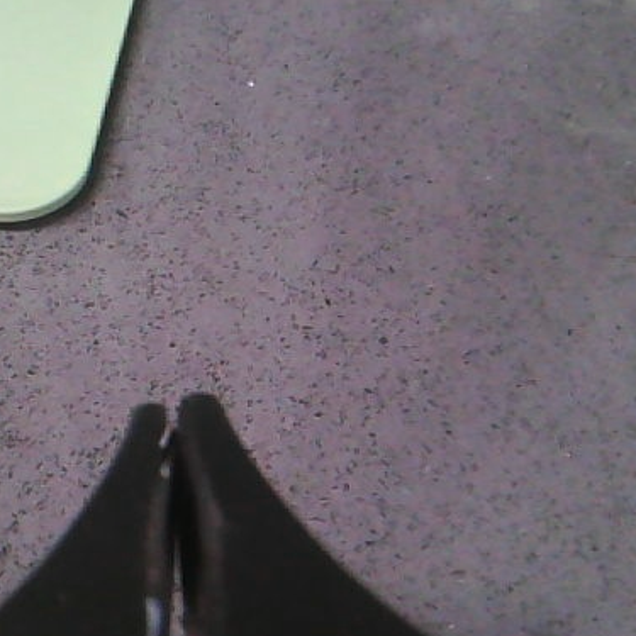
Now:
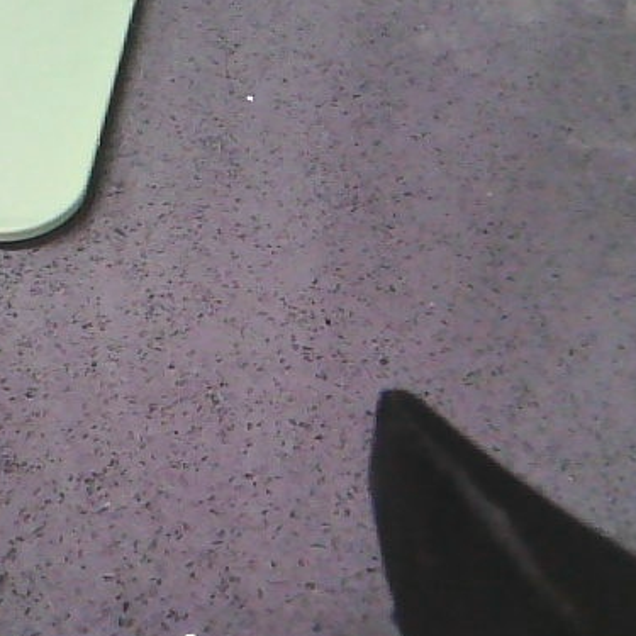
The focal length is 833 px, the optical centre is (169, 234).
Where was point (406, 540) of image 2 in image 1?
on the gripper
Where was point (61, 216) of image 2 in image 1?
[63, 198]
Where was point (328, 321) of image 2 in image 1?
[327, 301]
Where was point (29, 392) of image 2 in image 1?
[31, 369]
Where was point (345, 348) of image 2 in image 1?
[344, 327]
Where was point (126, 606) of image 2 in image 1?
hidden
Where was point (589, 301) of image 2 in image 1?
[587, 282]
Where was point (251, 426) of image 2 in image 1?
[252, 403]
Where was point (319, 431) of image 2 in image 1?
[319, 408]
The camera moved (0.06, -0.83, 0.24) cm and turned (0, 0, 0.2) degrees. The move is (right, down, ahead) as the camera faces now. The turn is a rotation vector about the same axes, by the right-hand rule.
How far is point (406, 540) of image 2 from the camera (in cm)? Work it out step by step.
Same point in image 1: it moves with the camera, so can't triangulate
Depth by eye ≈ 10.0 cm
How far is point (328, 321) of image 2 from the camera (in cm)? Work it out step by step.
Same point in image 1: (327, 301)
Lens distortion: small
With the camera's turn undone = (327, 301) rotated by (0, 0, -0.2) degrees = (327, 300)
Disparity in y = 300 - 321 = -21 px
Pixels from centre = 300 - 234 = 66 px
Depth = (focal length * move down - pixels from centre * move ahead) / disparity = (833 * (-0.83) - 66 * 0.24) / (-21) = (-691.39 - 15.84) / (-21) = -707.23 / (-21) = 33.7 cm
